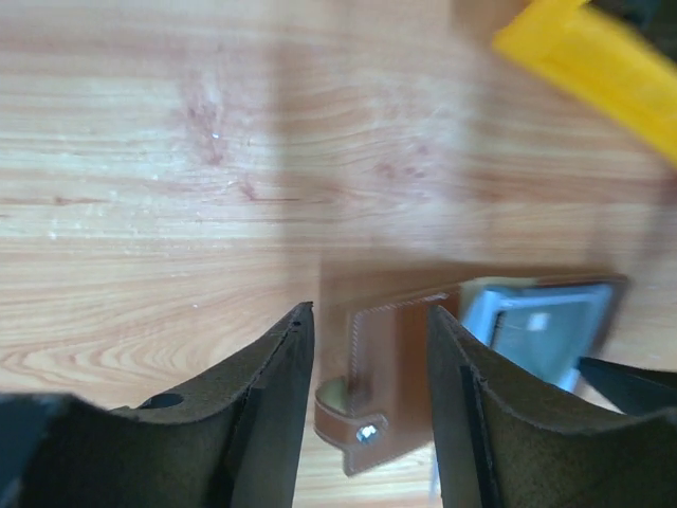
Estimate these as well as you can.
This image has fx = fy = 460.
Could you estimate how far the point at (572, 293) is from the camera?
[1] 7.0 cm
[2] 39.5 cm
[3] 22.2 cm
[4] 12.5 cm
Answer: 3
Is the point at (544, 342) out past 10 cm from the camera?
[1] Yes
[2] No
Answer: 1
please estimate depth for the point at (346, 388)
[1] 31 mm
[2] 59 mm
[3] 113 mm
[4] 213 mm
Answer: 4
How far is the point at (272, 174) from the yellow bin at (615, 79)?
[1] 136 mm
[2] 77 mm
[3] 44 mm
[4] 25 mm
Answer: 1
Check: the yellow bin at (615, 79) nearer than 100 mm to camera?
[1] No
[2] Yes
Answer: 1
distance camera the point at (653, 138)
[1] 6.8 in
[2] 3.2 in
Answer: 1
